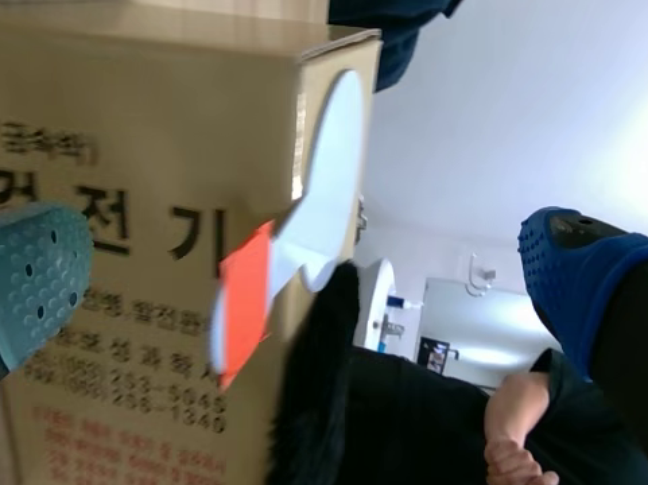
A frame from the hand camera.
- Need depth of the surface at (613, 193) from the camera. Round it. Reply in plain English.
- It's about 6 ft away.
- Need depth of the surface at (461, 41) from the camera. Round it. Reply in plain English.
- It's about 4 ft away.
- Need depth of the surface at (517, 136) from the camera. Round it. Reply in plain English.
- It's about 5 ft away.
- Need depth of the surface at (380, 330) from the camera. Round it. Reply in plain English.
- It's about 8 ft away.
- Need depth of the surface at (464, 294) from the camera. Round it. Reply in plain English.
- It's about 8 ft away.
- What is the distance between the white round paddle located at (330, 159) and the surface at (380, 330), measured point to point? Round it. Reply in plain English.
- 8 ft or so.
